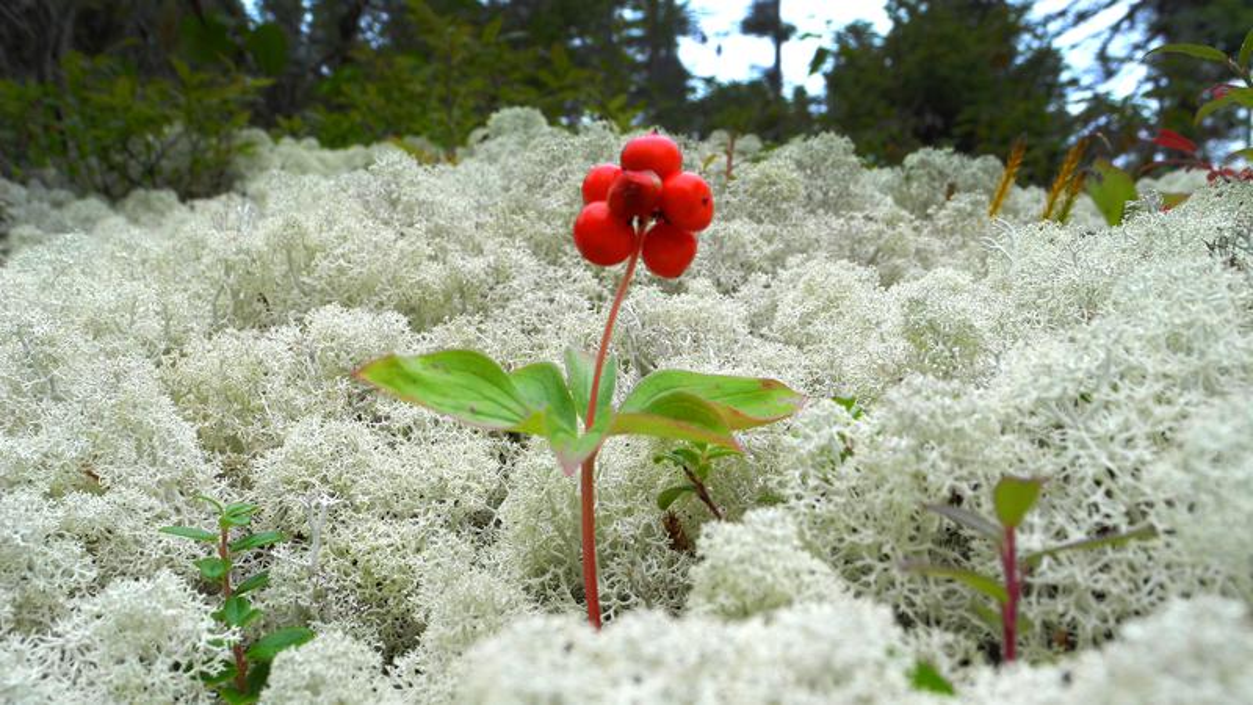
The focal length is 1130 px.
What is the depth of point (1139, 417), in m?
0.254
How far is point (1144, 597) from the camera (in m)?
0.229
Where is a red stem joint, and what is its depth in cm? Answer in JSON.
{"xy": [592, 459], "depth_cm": 26.9}
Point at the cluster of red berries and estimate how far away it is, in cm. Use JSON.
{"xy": [644, 207], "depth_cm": 26.8}
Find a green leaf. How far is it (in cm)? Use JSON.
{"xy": [721, 397], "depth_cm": 28.9}
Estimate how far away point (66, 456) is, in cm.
33.1
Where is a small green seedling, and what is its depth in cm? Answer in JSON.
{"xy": [1011, 561], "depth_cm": 22.5}
